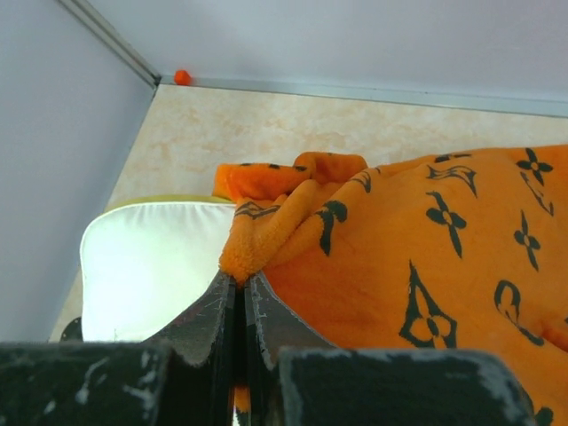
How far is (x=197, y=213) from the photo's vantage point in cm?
32.5

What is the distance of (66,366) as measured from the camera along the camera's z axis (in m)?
0.030

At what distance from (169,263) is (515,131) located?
52.0cm

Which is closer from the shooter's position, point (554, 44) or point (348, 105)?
point (554, 44)

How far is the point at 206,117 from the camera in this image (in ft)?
2.601

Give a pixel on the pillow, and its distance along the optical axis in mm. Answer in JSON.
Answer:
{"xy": [146, 262], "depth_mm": 337}

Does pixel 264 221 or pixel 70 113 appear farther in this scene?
pixel 70 113

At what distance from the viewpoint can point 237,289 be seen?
0.367 feet

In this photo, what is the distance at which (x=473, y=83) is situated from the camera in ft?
1.937

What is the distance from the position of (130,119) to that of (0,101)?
0.289 metres

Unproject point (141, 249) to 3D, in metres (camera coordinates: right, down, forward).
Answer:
(-0.129, 0.033, 0.337)

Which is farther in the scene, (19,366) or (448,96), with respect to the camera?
(448,96)

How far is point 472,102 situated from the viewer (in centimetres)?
60.8

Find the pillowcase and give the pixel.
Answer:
[453, 257]

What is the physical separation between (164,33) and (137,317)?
0.598 m

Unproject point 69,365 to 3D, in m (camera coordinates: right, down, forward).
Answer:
(-0.018, 0.013, 0.031)

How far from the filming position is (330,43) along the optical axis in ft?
1.987

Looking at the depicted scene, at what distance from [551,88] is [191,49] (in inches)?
23.92

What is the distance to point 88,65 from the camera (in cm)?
76.5
